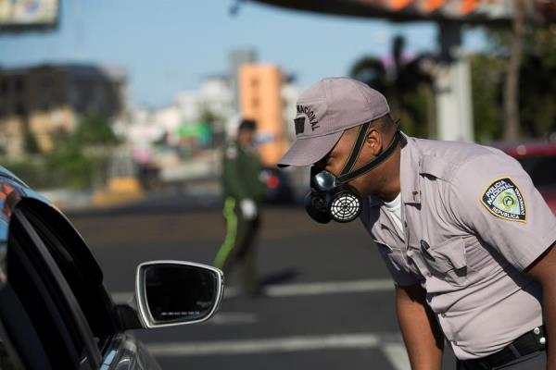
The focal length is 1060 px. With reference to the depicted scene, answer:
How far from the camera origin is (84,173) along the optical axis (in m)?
53.0

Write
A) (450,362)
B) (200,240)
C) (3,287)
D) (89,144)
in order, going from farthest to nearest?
1. (89,144)
2. (200,240)
3. (450,362)
4. (3,287)

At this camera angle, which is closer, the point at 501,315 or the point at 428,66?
the point at 501,315

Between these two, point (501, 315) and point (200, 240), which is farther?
point (200, 240)

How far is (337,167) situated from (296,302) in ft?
25.3

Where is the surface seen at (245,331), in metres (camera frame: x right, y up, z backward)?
(-0.28, -1.25, -9.03)

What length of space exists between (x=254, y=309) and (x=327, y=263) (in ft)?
12.3

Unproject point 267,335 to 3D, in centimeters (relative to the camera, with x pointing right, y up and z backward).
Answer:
(-9, -124, -880)

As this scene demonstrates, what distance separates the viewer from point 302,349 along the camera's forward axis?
8117mm

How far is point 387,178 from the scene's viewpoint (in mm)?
2996

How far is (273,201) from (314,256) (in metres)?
18.5

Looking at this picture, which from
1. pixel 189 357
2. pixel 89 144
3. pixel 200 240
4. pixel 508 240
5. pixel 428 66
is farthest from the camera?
pixel 89 144

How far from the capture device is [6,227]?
6.78 ft

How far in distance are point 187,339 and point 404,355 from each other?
6.40 feet

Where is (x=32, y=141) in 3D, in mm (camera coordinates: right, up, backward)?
(-16896, 3034, -73375)

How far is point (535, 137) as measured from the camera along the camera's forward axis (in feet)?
196

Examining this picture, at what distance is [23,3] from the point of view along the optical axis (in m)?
53.8

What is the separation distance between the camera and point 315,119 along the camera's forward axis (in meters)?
2.92

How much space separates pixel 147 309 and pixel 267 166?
3181 cm

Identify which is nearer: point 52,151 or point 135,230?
point 135,230

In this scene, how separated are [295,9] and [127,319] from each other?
100 ft

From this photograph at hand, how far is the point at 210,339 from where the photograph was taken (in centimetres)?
872

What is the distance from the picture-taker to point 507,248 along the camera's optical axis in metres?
2.77
